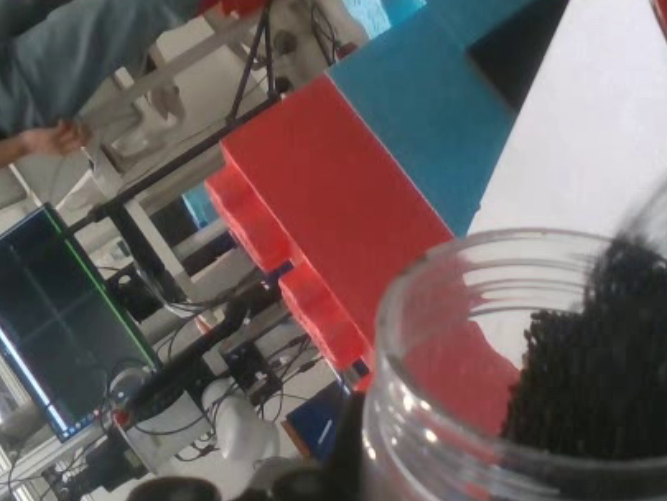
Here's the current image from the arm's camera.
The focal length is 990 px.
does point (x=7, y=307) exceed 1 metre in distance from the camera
yes

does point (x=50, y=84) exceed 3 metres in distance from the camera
no

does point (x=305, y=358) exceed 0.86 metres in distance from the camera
yes

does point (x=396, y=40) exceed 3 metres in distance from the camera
no

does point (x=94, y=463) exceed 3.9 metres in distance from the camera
no

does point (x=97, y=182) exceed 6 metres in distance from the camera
no

